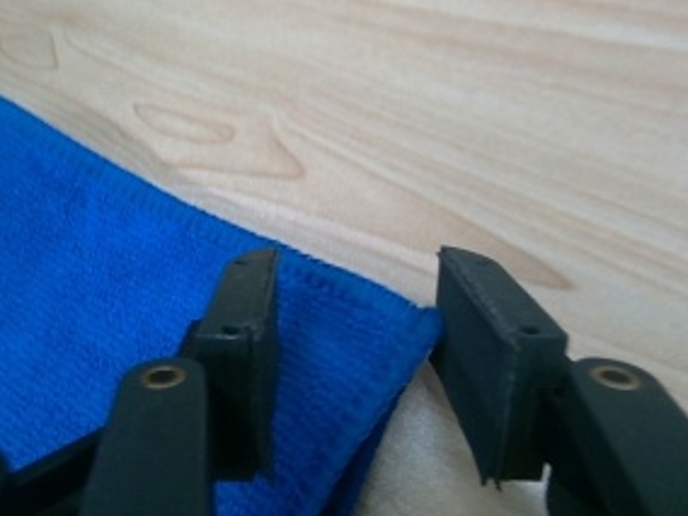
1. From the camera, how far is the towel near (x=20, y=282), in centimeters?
~11.3 cm.
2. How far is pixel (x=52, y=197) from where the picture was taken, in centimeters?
~12.1 cm.
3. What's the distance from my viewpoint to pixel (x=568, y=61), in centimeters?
~15.0 cm.
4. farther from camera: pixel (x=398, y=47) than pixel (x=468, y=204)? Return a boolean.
True
